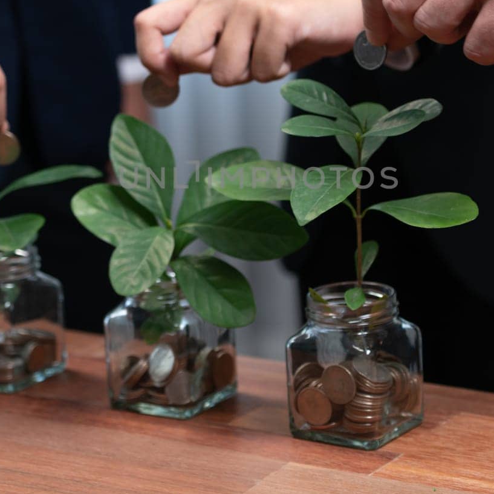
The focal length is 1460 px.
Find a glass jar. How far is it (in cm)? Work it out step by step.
Location: (354, 371)
Edges: (351, 444), (364, 284)
Size in pixels = sqrt((364 - 351)^2 + (444 - 284)^2) = 161 px
Real size: about 8.9 cm
Distance from the camera = focal length * real size / size in pixels = 1460 * 8.9 / 161 = 80.7 cm
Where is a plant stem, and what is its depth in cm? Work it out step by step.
Location: (360, 217)
Edges: (358, 136), (360, 285)
Size in pixels = sqrt((360 - 358)^2 + (285 - 136)^2) = 149 px
Real size: about 8.5 cm
Distance from the camera = focal length * real size / size in pixels = 1460 * 8.5 / 149 = 83.3 cm
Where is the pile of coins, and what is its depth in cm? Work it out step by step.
Location: (354, 393)
Edges: (292, 398), (420, 387)
Size in pixels = sqrt((420 - 292)^2 + (398 - 387)^2) = 128 px
Real size: about 7.1 cm
Distance from the camera = focal length * real size / size in pixels = 1460 * 7.1 / 128 = 81.0 cm
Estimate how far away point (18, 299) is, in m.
0.944
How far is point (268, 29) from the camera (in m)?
0.955
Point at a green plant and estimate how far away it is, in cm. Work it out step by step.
Location: (341, 178)
Edges: (227, 170), (477, 210)
Size in pixels = sqrt((477 - 227)^2 + (210 - 170)^2) = 253 px
Real size: about 14.2 cm
Distance from the camera = focal length * real size / size in pixels = 1460 * 14.2 / 253 = 81.9 cm
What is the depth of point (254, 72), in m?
0.975
